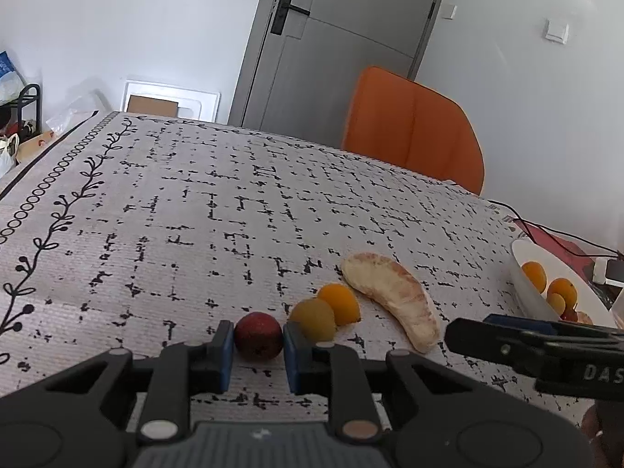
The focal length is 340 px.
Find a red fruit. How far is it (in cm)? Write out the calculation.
Position in the image: (258, 336)
Edges: (258, 312), (258, 362)
Span in the image = 362 - 312 = 50 px
True span ≈ 2.3 cm
Depth = focal length · true span / span in the image = 340 · 2.3 / 50 = 15.6 cm
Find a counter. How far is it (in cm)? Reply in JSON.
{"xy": [181, 217], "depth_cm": 24.6}
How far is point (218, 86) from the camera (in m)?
1.523
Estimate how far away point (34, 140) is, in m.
1.336
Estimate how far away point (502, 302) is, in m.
0.275
